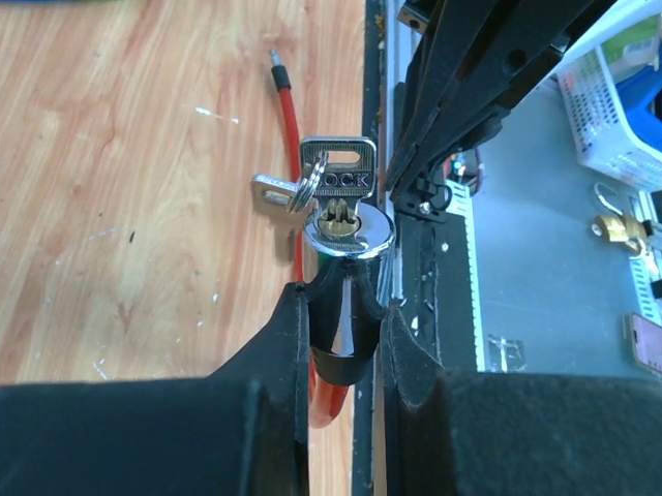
Of pixel [604, 200] and pixel [446, 287], which has the smaller depth? Answer: Pixel [446, 287].
the depth at pixel [544, 336]? In inches, please. Answer: 21 in.
distance from camera to pixel [265, 211]? In inches, please. Answer: 17 in.
Estimate the camera's range to pixel [533, 53]. In inches, please. Answer: 7 in.
Which is nearer to us in this shot, pixel [233, 395] or pixel [14, 205]? Answer: Pixel [233, 395].
